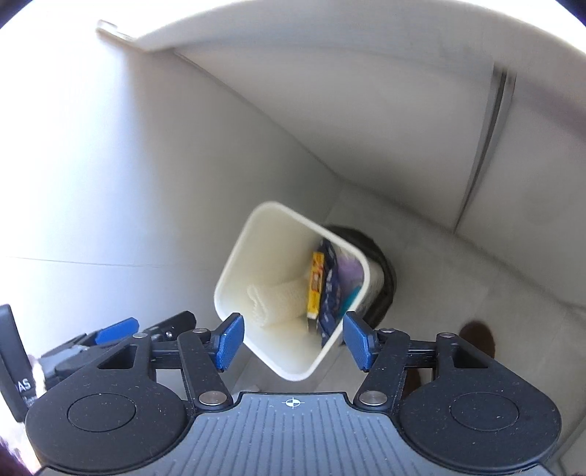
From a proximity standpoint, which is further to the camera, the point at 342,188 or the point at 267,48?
the point at 342,188

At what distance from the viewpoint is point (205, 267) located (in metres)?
0.59

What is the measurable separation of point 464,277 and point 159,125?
0.80 meters

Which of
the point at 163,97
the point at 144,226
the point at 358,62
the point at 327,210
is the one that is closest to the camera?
the point at 358,62

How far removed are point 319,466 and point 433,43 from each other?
7.83 inches

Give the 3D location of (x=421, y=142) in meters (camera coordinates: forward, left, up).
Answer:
(0.302, -0.159, 0.142)

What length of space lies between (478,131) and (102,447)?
0.984 feet

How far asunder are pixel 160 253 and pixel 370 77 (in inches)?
17.70

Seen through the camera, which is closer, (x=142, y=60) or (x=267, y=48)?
(x=267, y=48)

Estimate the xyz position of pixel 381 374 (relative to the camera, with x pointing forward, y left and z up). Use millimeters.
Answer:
(68, -24, -32)

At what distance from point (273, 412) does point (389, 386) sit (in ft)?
0.10

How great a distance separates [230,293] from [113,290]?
0.23 m

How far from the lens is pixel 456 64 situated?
123 millimetres

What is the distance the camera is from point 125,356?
0.08m

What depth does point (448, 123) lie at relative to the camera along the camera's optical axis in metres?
0.21

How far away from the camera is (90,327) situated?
417 mm

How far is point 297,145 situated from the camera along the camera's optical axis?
615 millimetres

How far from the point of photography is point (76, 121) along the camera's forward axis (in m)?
0.24

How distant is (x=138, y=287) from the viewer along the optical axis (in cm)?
47.8

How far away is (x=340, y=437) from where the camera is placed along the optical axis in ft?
0.15

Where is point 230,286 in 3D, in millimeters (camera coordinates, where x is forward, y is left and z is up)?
(465, 109, -53)

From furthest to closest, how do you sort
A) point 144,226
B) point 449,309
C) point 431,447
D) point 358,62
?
point 449,309 → point 144,226 → point 358,62 → point 431,447

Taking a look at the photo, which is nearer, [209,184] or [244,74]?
[244,74]
